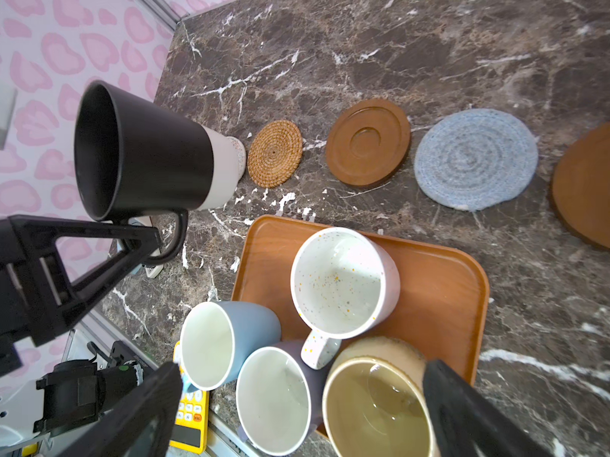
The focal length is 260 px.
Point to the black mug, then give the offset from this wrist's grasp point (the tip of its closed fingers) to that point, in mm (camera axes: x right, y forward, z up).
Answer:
(142, 154), offset (-102, 66, 95)

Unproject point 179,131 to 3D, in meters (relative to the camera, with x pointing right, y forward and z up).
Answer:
(-0.091, 0.184, 0.066)

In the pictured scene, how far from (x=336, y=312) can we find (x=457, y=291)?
0.124 meters

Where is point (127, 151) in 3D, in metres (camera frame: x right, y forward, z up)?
(-0.108, 0.154, 0.044)

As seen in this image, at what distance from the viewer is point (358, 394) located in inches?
9.93

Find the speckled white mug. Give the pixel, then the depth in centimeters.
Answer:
(340,281), 31.4 centimeters

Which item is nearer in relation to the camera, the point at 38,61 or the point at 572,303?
the point at 572,303

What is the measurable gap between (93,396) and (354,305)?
0.429 metres

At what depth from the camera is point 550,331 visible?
8.96 inches

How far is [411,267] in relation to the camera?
0.940ft

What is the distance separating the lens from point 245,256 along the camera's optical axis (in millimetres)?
395

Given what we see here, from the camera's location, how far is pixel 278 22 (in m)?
0.472

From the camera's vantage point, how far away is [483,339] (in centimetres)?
24.8

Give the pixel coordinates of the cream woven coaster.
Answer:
[241, 156]

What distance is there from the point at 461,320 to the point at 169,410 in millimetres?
263

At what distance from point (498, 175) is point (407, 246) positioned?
0.108 m

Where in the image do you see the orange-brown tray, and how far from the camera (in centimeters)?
(440, 285), 27.0 centimeters

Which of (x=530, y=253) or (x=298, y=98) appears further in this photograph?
(x=298, y=98)

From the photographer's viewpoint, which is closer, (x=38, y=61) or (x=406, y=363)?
(x=406, y=363)

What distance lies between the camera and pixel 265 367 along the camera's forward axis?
0.284 metres

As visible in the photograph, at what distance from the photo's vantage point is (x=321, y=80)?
39.8 cm
